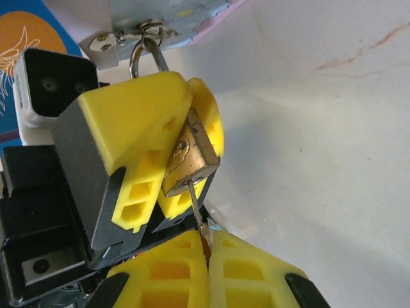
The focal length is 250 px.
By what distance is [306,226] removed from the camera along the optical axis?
0.125 meters

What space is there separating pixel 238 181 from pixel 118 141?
5.34 inches

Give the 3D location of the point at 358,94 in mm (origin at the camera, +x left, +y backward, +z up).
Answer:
(-45, -73, 17)

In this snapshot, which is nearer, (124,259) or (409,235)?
(409,235)

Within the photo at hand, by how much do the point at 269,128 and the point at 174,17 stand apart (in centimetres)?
6.8

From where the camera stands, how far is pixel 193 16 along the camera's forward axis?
11.4 centimetres

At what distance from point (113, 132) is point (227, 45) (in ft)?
0.301

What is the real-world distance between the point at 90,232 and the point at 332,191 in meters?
0.093

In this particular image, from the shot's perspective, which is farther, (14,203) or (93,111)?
(14,203)

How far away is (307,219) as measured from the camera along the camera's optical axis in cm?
12.1

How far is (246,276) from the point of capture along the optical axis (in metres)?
0.073

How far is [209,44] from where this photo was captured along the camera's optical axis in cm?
16.6

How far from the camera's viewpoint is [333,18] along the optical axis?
0.072 meters

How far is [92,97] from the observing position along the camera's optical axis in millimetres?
87

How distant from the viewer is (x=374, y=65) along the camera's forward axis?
0.065 m

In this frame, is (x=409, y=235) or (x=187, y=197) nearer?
(x=409, y=235)

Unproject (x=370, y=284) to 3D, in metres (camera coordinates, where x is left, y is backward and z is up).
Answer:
(-0.064, -0.094, -0.050)
